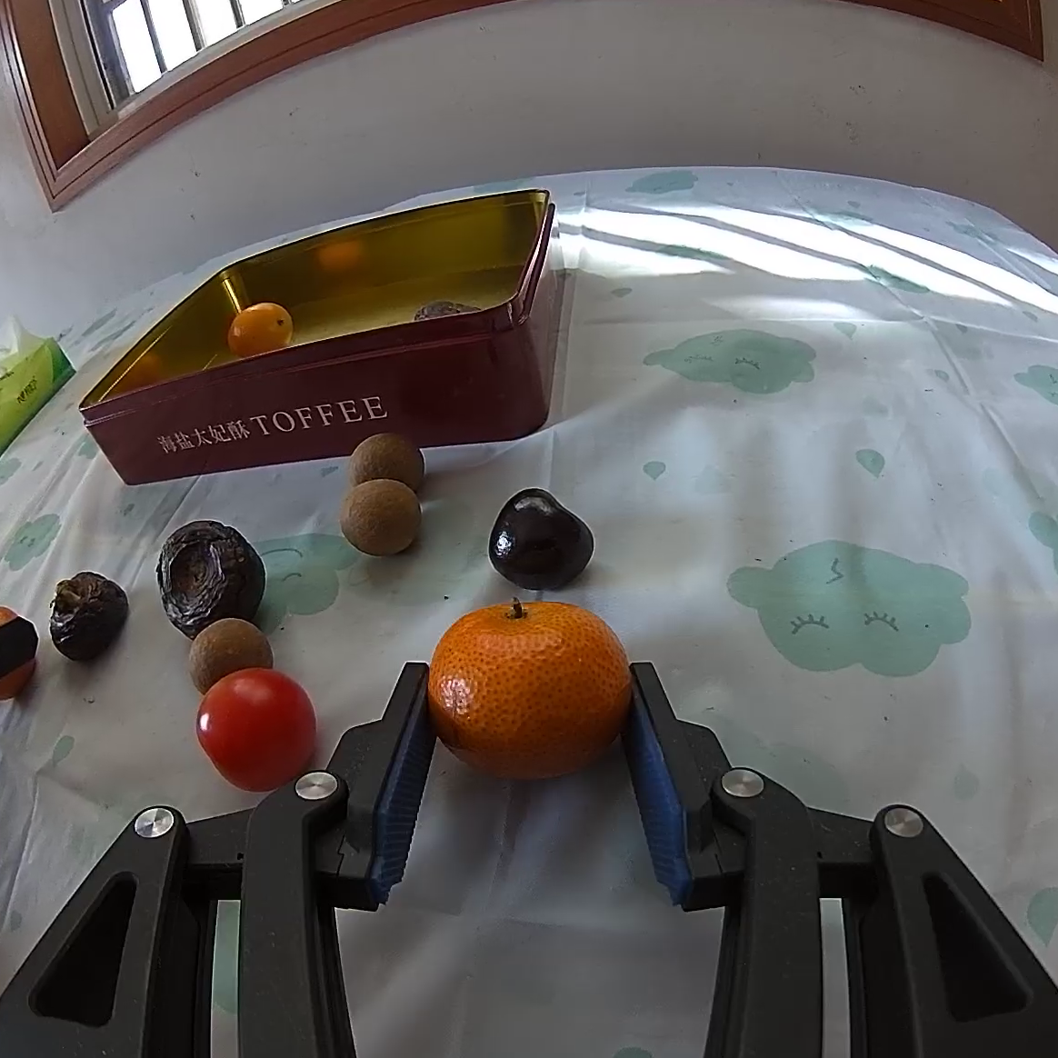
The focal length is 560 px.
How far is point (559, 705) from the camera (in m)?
0.097
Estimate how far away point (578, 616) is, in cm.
11.0
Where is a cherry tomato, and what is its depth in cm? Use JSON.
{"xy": [256, 715], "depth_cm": 11.4}
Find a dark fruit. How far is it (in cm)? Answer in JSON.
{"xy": [539, 547], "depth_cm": 14.3}
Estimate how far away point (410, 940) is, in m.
0.096
